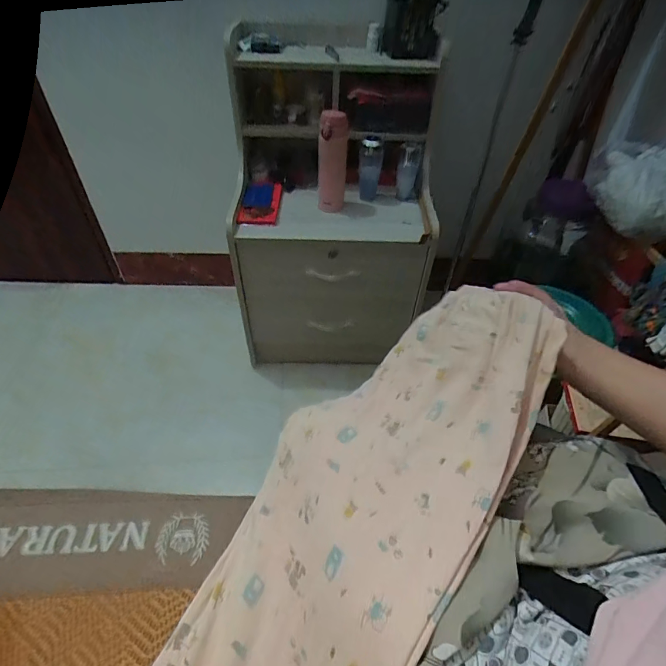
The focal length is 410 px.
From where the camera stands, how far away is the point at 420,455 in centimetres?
42.9

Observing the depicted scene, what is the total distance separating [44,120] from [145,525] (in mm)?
1268

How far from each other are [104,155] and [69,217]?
331mm

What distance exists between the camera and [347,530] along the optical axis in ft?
1.269

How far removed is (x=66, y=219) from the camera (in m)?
1.447

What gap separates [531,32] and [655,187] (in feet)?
1.378

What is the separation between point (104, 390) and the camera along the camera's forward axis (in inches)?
49.04

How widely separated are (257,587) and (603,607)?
0.296 metres

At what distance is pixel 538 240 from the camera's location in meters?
1.101

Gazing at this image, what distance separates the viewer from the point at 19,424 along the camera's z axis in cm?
116.4

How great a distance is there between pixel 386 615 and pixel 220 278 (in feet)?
4.606

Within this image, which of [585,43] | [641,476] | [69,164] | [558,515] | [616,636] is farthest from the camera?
[69,164]

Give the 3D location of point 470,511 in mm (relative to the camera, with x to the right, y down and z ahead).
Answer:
(123, 159, 364)

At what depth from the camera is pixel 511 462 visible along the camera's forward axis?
1.261 ft

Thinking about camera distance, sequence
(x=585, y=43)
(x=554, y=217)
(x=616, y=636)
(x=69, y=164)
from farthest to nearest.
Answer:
(x=69, y=164) > (x=554, y=217) > (x=585, y=43) > (x=616, y=636)

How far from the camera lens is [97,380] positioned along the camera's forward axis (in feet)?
4.116

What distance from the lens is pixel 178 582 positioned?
1.417 ft

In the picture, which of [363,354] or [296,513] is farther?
[363,354]

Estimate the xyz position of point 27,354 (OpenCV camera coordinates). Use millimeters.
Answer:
(-948, 67, 1268)

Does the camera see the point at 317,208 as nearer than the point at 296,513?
No

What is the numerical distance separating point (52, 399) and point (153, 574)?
1010mm

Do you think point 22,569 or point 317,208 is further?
point 317,208

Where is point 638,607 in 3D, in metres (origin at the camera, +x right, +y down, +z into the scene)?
(0.182, 0.164, 0.244)
